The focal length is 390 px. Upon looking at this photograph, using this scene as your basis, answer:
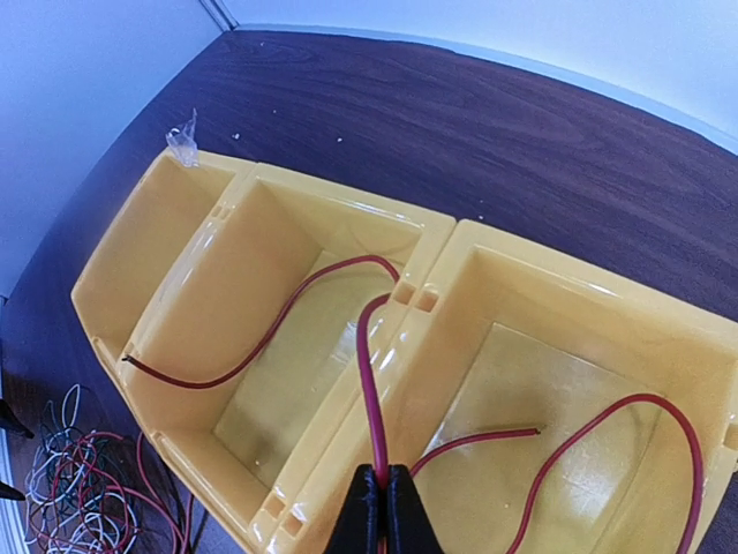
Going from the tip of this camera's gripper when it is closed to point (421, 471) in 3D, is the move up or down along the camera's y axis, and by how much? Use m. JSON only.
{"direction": "down", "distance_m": 0.042}

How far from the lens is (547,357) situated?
177 millimetres

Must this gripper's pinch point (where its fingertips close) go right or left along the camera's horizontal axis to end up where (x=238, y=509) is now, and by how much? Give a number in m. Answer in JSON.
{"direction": "left", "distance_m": 0.066}

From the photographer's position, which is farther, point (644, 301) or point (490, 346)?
point (490, 346)

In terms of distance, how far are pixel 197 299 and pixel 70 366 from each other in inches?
11.37

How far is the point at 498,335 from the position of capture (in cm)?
19.1

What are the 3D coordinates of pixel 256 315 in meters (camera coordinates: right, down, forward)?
(-0.071, 0.025, 0.227)

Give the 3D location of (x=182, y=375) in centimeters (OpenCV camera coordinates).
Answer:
(-10.7, 5.6, 19.5)

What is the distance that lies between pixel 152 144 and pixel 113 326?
1.043 feet

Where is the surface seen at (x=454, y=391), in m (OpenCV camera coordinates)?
(0.039, 0.057, 0.183)

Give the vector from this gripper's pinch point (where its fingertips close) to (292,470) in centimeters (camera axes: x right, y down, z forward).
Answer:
(-2.9, 1.2, 2.7)

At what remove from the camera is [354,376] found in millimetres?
128

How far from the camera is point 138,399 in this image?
0.571 feet

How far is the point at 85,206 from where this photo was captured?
487mm

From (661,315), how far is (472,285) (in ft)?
0.224

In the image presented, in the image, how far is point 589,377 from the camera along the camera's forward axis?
0.539 feet

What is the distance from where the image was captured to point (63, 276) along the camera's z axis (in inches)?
16.54

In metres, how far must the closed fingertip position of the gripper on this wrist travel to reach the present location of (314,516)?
0.036

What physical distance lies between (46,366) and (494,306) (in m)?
0.499

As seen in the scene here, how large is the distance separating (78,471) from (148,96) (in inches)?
25.65

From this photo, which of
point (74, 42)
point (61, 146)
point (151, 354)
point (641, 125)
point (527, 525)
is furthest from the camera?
point (61, 146)

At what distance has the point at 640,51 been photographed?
0.205m

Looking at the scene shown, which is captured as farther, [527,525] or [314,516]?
[527,525]

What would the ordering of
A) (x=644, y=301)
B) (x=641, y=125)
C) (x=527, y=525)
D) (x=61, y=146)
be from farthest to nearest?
(x=61, y=146)
(x=641, y=125)
(x=527, y=525)
(x=644, y=301)

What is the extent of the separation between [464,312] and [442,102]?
0.207 m

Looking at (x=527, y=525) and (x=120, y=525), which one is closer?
(x=527, y=525)

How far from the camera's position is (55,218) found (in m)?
0.543
